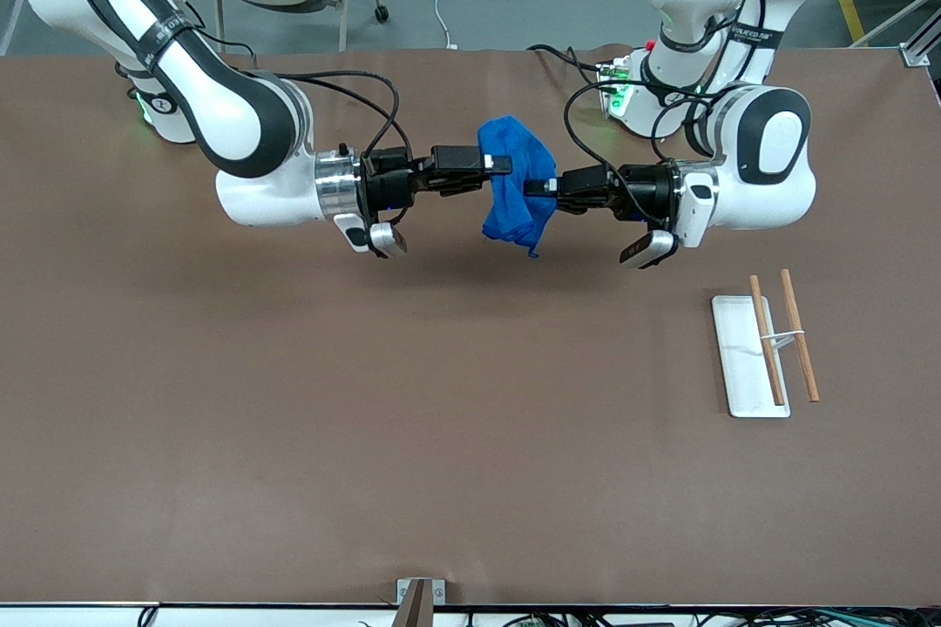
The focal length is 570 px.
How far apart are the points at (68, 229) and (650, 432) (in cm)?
127.0
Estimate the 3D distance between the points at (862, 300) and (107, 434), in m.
1.501
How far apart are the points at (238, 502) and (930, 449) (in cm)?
125.1
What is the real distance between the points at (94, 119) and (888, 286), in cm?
176.9
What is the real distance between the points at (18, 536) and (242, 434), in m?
0.421
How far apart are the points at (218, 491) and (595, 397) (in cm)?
72.2
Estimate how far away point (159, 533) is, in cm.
101.2
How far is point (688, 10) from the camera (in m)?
0.974
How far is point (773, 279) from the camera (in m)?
1.156
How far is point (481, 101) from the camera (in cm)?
131.5
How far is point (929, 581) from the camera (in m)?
0.954
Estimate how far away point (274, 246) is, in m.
1.209
